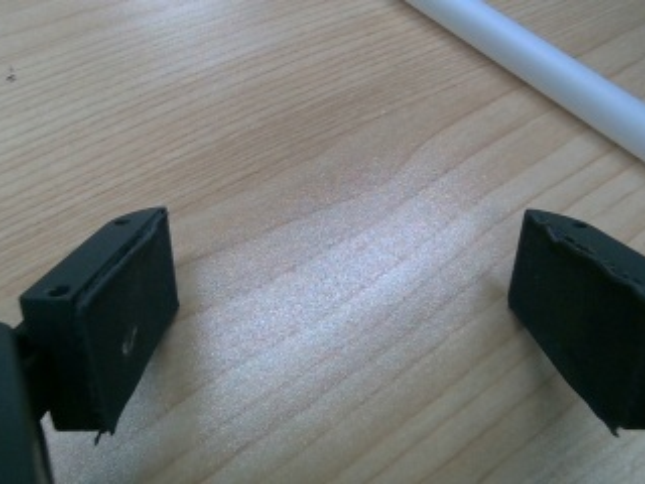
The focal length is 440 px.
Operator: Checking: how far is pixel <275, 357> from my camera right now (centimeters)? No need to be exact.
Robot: ~10 cm
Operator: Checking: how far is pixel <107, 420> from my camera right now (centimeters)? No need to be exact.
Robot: ~6 cm
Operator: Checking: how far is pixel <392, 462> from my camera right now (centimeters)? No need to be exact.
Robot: ~9 cm
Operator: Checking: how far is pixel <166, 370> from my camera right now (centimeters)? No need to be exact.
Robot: ~10 cm
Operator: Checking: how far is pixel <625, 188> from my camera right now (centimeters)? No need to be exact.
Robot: ~12 cm
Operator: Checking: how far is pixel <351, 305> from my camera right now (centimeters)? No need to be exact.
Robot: ~10 cm
